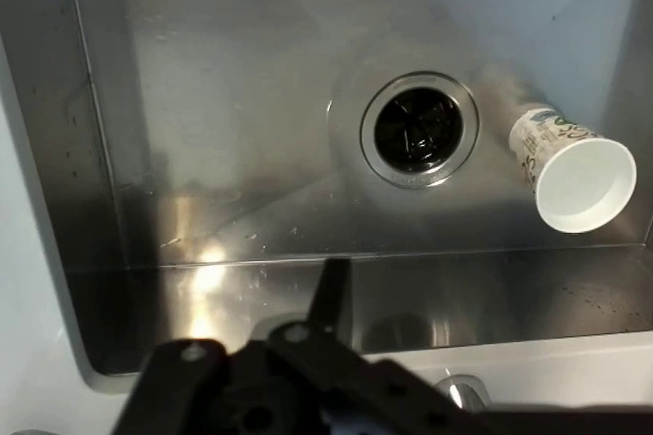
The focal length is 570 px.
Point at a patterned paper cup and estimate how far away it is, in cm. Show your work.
Location: (556, 145)
Edge pixels: (541, 217), (589, 129)
Span in the image = sqrt((589 - 541)**2 + (217 - 129)**2) = 100 px
Real span ~ 8.2 cm
Distance from the camera = focal length * real span / span in the image = 570 * 8.2 / 100 = 46.7 cm
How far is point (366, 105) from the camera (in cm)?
53.1
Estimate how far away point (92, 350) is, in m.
0.425
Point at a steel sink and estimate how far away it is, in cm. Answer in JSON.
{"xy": [244, 95], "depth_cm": 50.3}
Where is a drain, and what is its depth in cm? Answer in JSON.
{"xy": [419, 130], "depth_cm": 56.4}
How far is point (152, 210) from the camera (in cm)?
53.7
